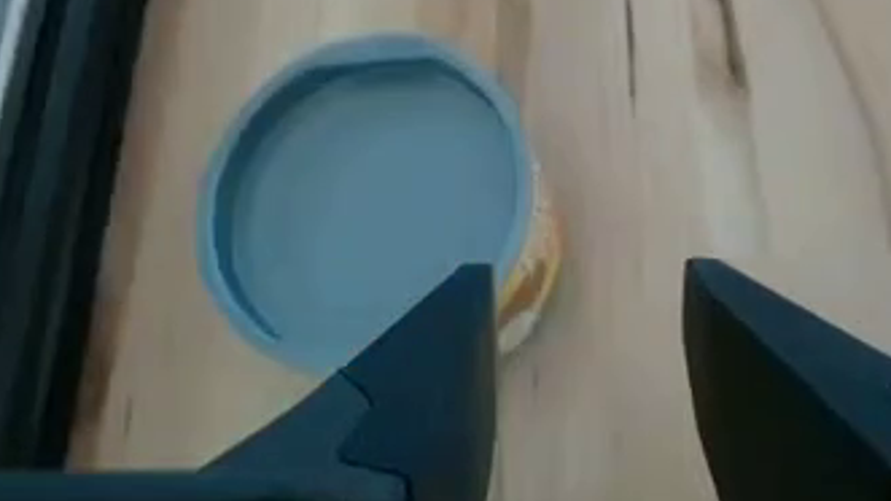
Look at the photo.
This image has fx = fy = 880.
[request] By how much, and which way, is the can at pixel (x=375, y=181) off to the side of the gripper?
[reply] Left by 3.5 centimeters.
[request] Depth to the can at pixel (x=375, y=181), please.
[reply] 16.2 centimeters.
